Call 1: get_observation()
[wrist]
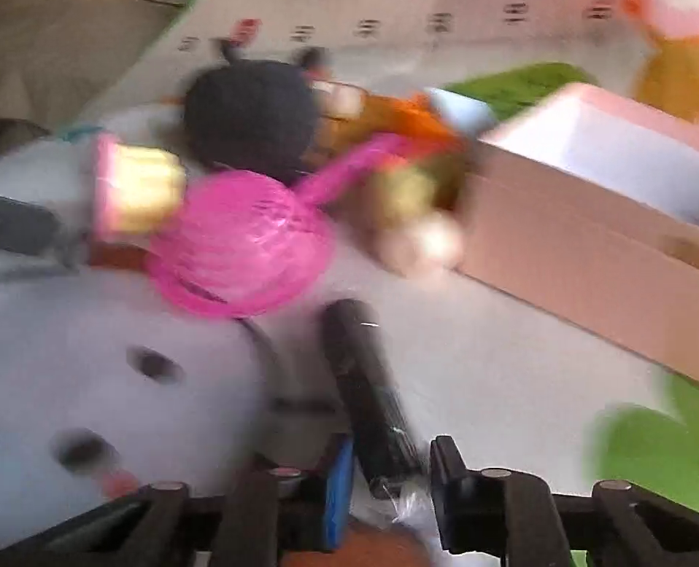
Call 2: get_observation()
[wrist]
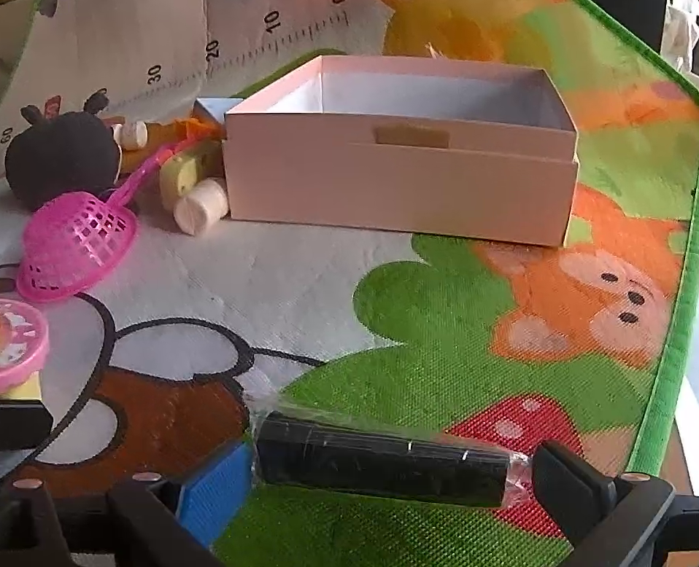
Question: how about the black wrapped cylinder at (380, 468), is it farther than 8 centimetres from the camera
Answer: Yes

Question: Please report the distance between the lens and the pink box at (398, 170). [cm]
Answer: Roughly 29.6 centimetres

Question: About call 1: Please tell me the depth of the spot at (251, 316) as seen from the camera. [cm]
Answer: Roughly 22.7 centimetres

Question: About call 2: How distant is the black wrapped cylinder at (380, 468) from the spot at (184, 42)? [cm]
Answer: Roughly 73.3 centimetres

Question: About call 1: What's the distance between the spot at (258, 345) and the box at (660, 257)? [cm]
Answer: Roughly 17.2 centimetres

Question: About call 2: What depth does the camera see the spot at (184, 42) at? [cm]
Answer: Roughly 70.0 centimetres

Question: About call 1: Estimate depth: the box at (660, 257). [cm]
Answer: Roughly 20.3 centimetres

